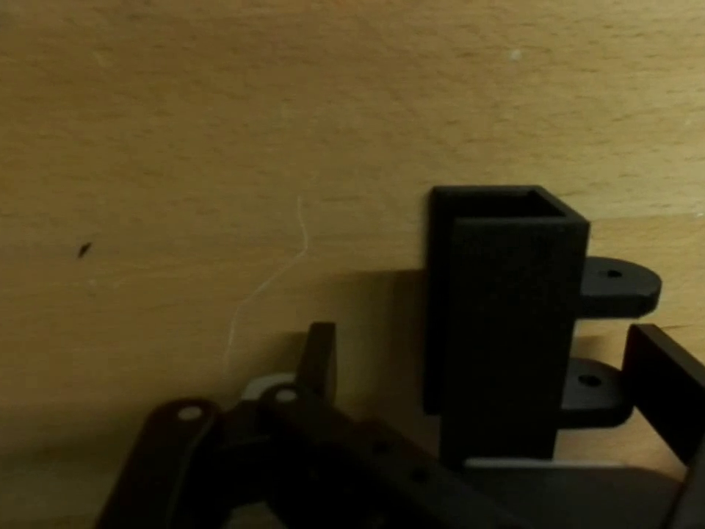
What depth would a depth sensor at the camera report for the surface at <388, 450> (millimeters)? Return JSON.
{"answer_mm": 90}
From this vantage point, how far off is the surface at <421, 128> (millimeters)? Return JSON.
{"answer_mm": 144}
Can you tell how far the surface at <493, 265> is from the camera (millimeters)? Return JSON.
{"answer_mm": 123}
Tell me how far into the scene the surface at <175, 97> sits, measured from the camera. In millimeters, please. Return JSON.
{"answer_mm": 142}
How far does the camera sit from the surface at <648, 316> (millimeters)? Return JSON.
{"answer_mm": 167}
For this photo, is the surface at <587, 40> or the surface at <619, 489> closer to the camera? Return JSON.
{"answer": "surface at <619, 489>"}
